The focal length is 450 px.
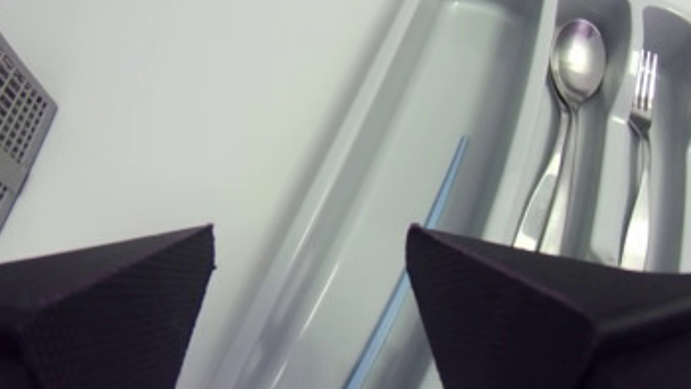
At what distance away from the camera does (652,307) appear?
48 mm

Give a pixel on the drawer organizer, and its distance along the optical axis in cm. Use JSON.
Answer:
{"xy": [437, 66], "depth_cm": 29.3}

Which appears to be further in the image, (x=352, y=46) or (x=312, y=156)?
(x=352, y=46)

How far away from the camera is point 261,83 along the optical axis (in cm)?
29.7

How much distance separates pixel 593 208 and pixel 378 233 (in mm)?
123

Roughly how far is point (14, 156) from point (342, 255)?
0.236 m

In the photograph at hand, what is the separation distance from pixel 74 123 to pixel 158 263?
0.276 metres

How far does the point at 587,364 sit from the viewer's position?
50 mm

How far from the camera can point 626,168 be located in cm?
24.8

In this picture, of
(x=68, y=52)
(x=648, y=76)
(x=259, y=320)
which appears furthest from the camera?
(x=68, y=52)

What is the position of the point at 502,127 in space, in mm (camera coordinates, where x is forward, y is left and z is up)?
(271, -100, 40)

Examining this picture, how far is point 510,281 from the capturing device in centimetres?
7.1

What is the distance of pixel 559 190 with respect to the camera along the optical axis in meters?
0.250

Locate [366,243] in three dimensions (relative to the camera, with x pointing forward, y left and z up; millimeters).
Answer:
(247, -11, -27)

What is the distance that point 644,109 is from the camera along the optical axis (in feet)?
0.860

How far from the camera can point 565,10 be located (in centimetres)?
27.1

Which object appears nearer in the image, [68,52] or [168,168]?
[168,168]

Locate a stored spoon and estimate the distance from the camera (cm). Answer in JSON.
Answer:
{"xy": [571, 66], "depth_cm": 26.6}

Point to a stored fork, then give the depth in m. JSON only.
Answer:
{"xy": [644, 93], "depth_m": 0.264}

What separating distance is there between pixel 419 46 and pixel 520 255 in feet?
0.734

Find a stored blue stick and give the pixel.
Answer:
[401, 285]
